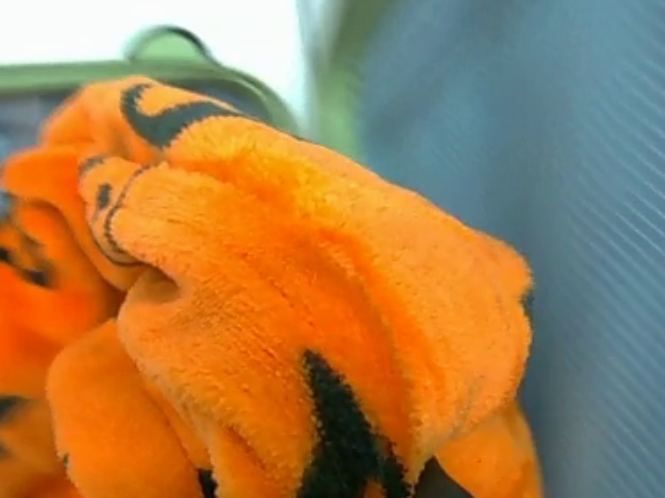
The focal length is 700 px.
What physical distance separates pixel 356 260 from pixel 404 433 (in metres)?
0.024

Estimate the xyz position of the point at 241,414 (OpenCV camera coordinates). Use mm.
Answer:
(-11, 20, 83)

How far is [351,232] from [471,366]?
2.6 centimetres

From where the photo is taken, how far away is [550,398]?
223 mm

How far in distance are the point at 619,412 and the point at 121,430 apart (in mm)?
140

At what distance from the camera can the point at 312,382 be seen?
86 mm

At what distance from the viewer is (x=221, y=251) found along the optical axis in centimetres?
9.6

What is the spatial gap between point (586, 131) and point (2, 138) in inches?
12.04

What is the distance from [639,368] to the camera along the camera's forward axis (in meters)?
0.183

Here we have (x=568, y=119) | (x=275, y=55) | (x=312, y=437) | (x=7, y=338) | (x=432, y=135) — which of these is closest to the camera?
(x=312, y=437)

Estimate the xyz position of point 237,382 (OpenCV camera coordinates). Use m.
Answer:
(-0.012, 0.017, 0.085)

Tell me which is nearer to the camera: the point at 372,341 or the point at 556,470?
the point at 372,341

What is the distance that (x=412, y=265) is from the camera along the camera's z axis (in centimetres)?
9.8

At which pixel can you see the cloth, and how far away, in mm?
(273, 332), 88 mm

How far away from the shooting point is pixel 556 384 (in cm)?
22.0

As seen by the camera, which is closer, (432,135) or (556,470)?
(556,470)

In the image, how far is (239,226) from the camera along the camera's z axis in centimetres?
9.9

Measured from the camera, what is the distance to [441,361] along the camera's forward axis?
9.2 centimetres
